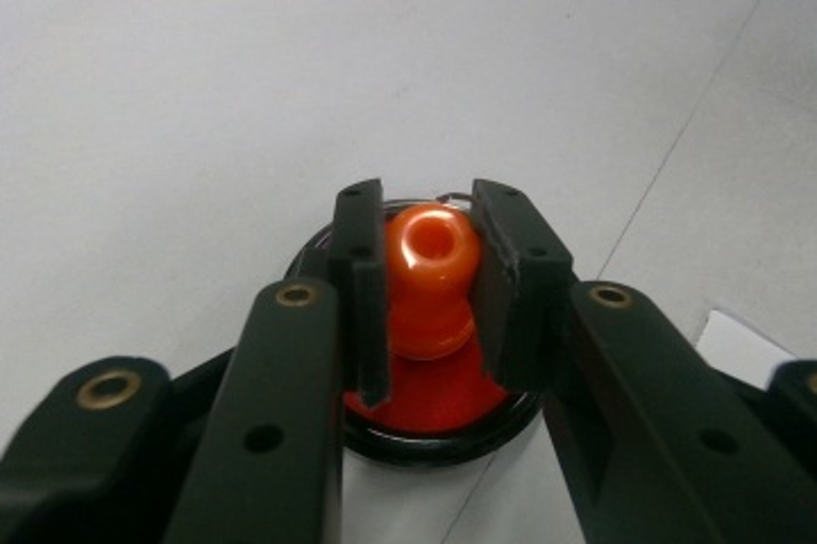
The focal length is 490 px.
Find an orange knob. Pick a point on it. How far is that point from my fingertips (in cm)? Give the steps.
Where the fingertips would meet: at (414, 250), depth ≈ 10.8 cm
Orange knob: at (430, 234), depth ≈ 10.1 cm
Ahead = object depth - fingertip depth = 10.1 - 10.8 = -0.7 cm
Right of the fingertips ≈ 0.3 cm
Down from the fingertips ≈ -0.3 cm
Distance = √(ahead² + right² + down²) = √((-0.7)² + 0.3² + (-0.3)²) = 0.8 cm
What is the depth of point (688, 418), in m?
0.050
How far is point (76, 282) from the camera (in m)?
0.131
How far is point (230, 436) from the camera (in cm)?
4.9
